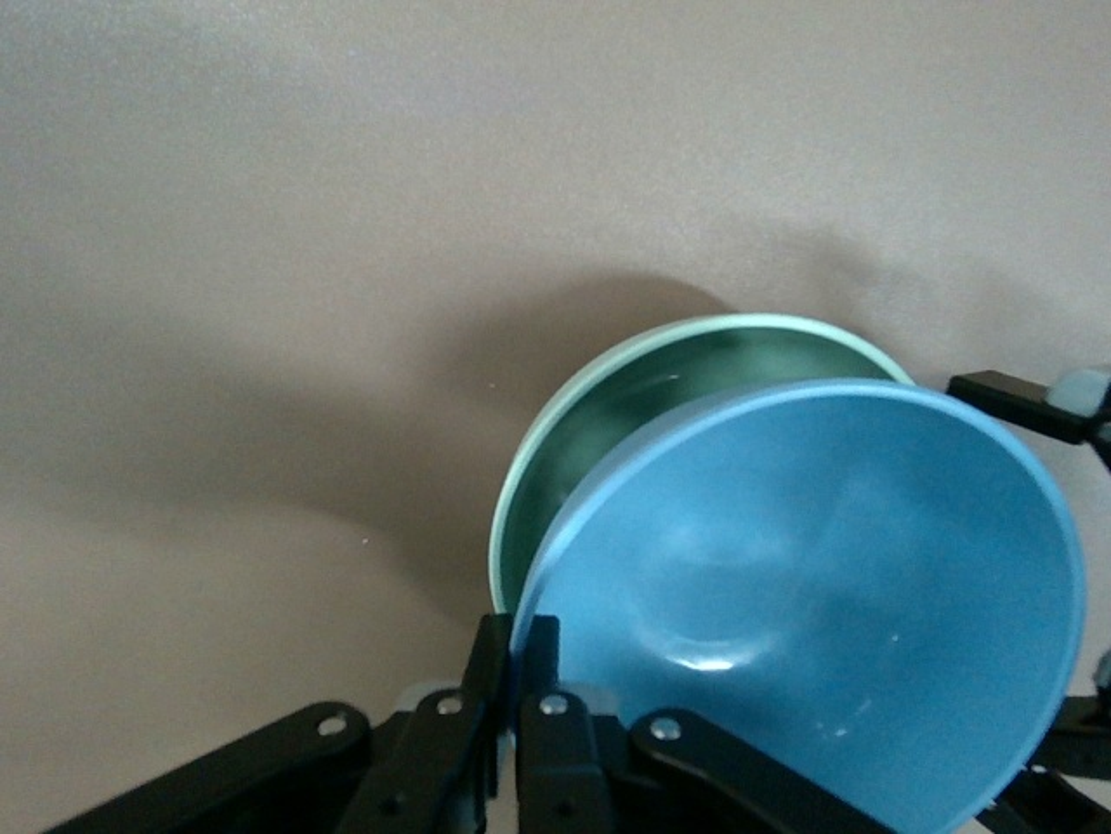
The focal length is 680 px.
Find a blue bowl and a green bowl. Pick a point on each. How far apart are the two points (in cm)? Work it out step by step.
Blue bowl: at (835, 569), depth ~ 19.1 cm
Green bowl: at (677, 364), depth ~ 20.9 cm
Difference in the image plane ~ 7.3 cm
Depth difference = 20.9 - 19.1 = 1.8 cm
Total distance = sqrt(difference in the image plane**2 + depth difference**2) = sqrt(7.3**2 + 1.8**2) = 7.5 cm
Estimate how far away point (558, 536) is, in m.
0.137
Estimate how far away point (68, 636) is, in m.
0.225
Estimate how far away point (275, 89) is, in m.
0.181
